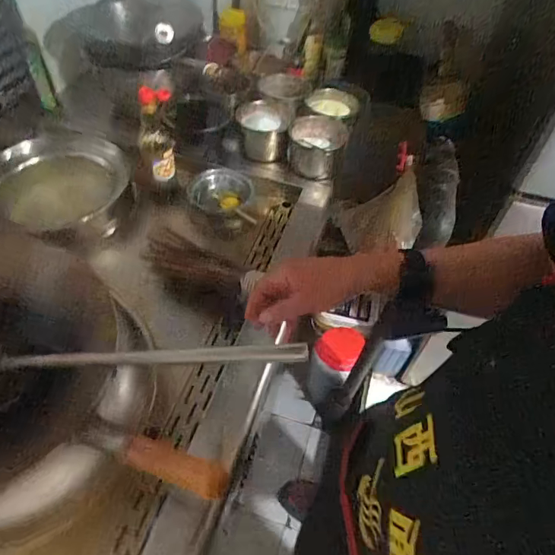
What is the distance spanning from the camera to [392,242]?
0.969m

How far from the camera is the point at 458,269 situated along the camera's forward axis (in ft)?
1.580

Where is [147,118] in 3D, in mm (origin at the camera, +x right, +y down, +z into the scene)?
(-259, -318, 863)

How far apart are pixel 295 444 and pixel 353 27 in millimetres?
1247

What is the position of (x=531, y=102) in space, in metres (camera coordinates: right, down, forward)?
(0.383, -0.264, 0.652)

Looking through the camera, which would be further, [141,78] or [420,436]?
[141,78]

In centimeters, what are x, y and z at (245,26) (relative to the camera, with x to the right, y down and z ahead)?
(-10.1, -78.6, 135.7)

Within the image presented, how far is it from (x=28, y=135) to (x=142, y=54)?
1.187 ft

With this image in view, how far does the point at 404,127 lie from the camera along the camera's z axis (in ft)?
3.626

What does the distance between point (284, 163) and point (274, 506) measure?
0.929 metres

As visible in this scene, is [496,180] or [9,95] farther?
[9,95]

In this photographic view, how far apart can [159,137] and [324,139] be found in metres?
0.370

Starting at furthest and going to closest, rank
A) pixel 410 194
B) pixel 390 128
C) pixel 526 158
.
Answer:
pixel 390 128
pixel 410 194
pixel 526 158

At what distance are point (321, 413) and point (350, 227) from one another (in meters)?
0.658

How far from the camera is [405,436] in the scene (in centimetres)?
37.2

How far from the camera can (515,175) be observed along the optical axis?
738 mm

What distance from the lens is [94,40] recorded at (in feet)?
3.228

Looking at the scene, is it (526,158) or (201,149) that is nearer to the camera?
(526,158)

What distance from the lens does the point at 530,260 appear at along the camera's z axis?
46.6 cm

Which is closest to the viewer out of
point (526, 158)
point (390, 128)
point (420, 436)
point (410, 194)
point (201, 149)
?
point (420, 436)

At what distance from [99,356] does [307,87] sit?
3.010 feet

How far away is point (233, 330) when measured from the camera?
0.818m

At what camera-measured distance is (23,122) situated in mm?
1003
